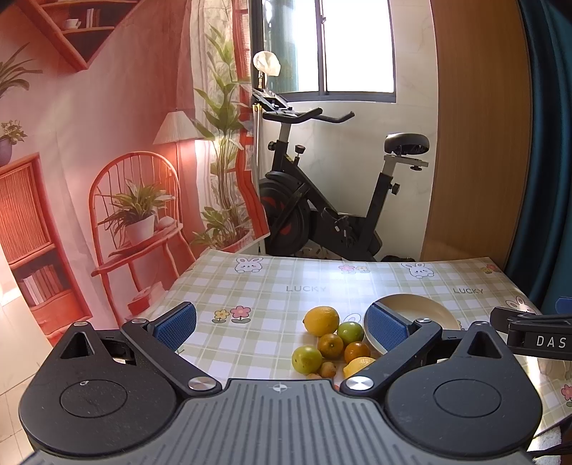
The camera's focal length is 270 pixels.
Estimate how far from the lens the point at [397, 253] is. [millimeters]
1494 mm
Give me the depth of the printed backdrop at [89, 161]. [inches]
25 in
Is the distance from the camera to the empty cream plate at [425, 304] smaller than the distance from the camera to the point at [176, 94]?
yes
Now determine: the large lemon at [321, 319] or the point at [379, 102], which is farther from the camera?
the point at [379, 102]
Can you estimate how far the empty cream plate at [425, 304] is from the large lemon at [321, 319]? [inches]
9 in
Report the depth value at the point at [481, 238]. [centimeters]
65 cm
